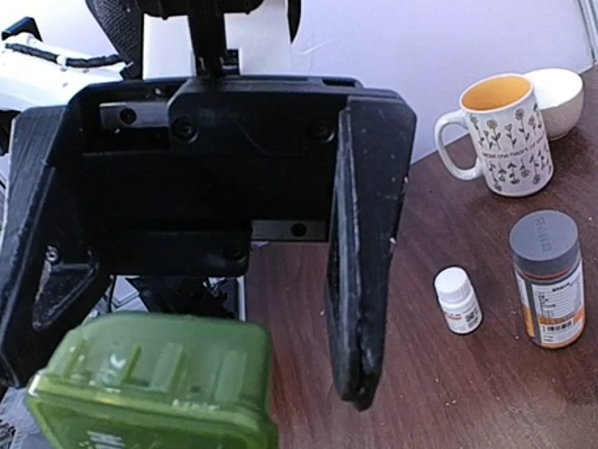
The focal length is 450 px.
Please determine whether the grey-capped bottle seen at <548, 278> is closer to the camera than the pill box seen at <156, 402>. Answer yes or no.
=> No.
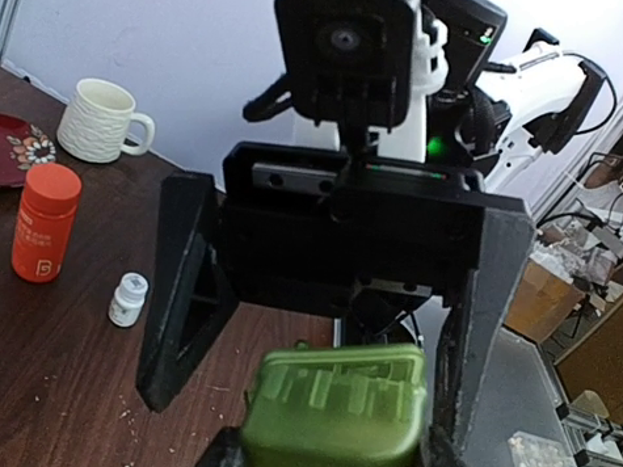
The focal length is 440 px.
Please determine whether pixel <592, 143> is closer to the camera than the cream mug seen at <109, 121>. Answer yes or no.
=> No.
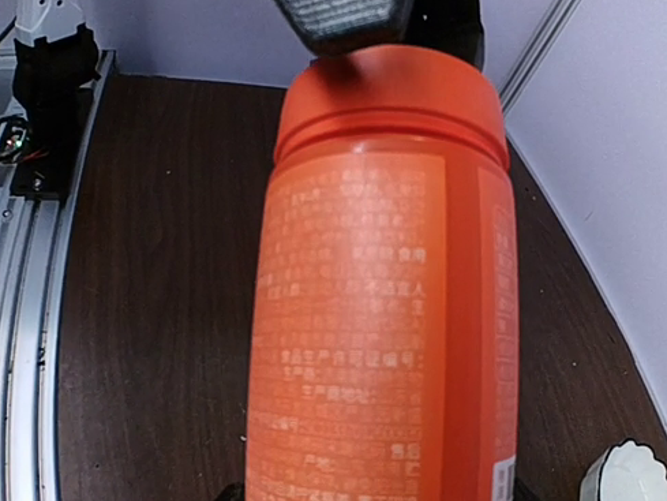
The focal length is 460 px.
Please determine whether the bottle seen at <382, 329> is closer to the camera than pixel <194, 272>. Answer yes or no.
=> Yes.
